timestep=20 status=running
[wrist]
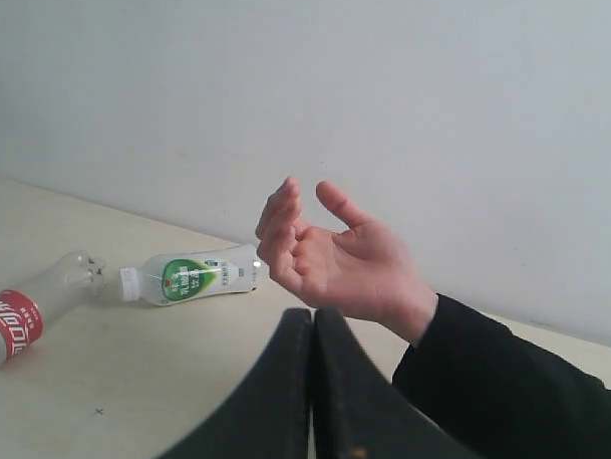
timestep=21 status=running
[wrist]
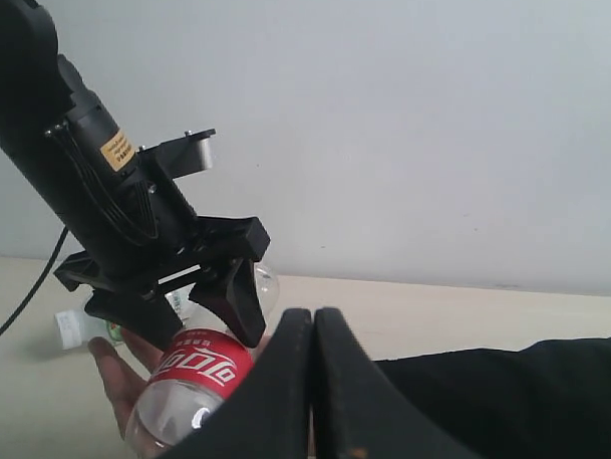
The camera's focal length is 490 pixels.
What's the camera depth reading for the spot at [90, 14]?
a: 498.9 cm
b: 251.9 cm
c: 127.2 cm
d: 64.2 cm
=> d
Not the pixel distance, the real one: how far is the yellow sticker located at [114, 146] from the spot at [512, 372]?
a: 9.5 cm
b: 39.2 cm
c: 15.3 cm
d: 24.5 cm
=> d
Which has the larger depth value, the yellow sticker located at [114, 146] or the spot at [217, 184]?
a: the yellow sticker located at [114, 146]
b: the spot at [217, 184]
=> b
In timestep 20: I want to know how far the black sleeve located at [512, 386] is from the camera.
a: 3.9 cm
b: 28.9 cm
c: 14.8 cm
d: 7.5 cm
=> b
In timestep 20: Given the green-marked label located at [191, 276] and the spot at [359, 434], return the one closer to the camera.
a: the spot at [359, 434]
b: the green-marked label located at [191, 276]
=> a
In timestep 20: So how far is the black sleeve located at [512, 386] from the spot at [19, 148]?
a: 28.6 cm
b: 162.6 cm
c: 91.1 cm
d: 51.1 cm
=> c
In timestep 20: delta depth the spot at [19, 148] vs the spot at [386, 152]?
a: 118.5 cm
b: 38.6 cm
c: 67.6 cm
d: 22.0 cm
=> d
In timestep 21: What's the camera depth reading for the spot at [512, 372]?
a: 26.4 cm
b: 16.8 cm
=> a
